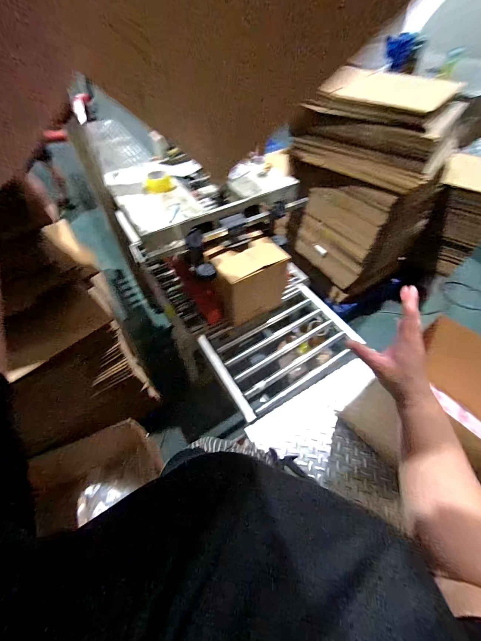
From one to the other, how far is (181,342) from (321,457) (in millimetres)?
704

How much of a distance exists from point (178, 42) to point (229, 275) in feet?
3.350

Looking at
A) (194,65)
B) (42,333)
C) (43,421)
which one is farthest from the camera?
(194,65)

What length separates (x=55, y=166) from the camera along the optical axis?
2.080 meters

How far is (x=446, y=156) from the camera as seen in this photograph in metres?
1.278

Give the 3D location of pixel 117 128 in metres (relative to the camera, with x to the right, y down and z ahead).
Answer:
(-1.039, -1.618, 2.156)

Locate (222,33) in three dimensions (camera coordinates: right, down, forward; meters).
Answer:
(-0.075, -1.196, 1.068)

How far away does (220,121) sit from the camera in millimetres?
1304

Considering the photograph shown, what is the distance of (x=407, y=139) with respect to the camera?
103.7cm

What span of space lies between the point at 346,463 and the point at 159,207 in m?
1.086

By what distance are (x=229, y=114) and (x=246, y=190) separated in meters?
0.556

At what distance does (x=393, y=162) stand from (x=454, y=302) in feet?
4.358

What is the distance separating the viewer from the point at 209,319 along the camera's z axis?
1.102 m

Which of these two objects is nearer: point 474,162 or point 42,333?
point 42,333

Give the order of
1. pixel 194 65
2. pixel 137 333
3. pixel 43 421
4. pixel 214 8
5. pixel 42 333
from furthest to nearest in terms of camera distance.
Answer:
pixel 137 333 > pixel 194 65 > pixel 214 8 > pixel 43 421 > pixel 42 333

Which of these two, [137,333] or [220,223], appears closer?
[220,223]

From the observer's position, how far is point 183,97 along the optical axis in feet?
4.004

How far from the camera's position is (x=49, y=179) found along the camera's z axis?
6.754 feet

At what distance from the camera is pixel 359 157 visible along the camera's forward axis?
1.189 meters

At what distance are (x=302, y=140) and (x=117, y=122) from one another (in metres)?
1.772

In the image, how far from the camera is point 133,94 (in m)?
1.133

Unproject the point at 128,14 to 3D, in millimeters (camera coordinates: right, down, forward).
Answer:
(-405, -1107, 926)
